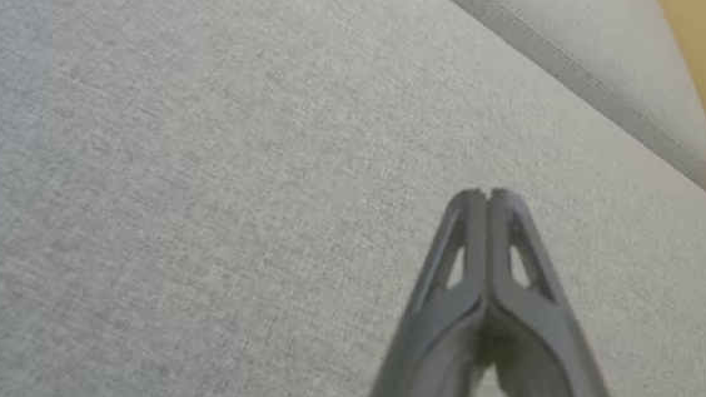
* **distance the point at <66, 59> to the point at <328, 323> (centimeters):** 12
* **depth to the point at <66, 59> (centimeters):** 22
* **the point at <16, 137> z distance from camera (centimeters):** 20
